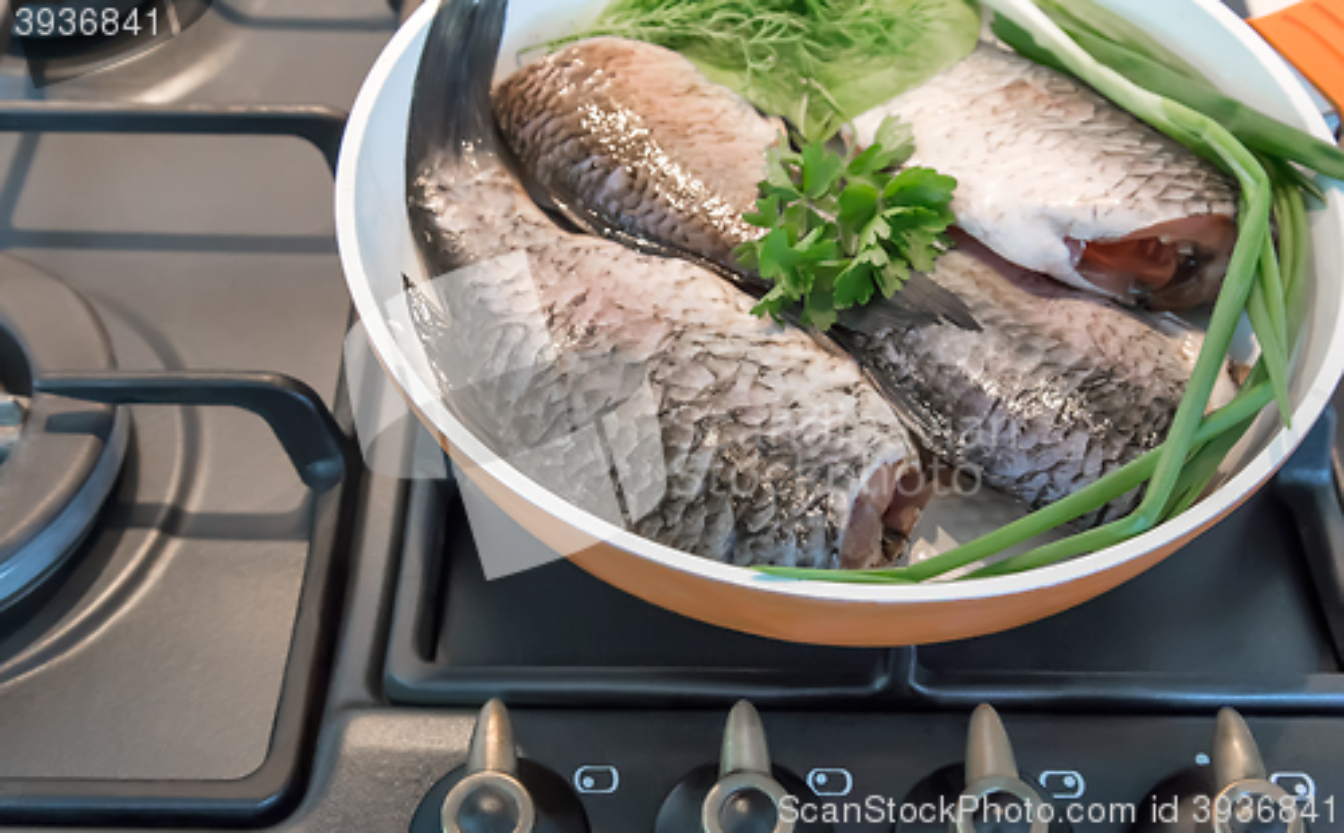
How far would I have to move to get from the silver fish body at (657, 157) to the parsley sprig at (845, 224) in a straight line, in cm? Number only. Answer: 7.0
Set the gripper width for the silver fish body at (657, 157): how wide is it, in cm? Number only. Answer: 5.6
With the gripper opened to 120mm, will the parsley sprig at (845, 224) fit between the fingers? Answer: yes
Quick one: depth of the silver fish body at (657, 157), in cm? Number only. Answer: 39.0
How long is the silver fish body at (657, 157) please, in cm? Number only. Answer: 16.1
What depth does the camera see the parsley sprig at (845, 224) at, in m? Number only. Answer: 0.352
